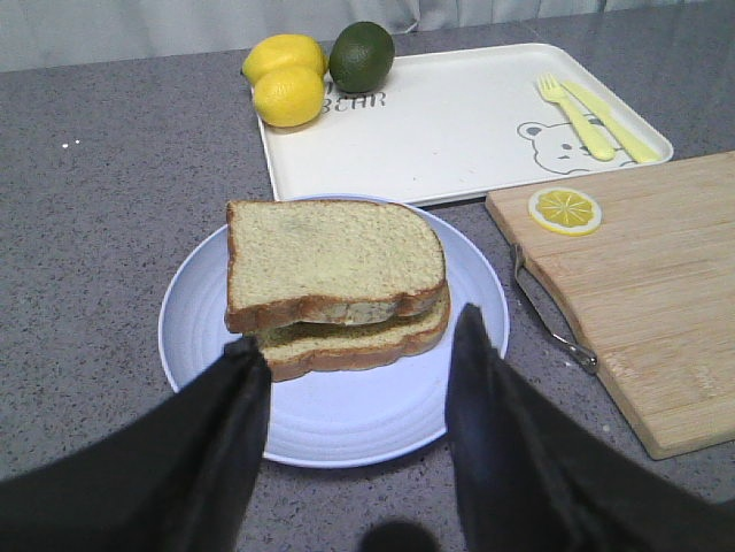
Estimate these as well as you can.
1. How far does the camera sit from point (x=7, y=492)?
64 mm
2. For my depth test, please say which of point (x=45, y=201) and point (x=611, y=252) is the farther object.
point (x=45, y=201)
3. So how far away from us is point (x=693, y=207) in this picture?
464 mm
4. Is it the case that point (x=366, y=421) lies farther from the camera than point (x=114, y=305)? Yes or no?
no
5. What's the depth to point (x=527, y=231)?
441 mm
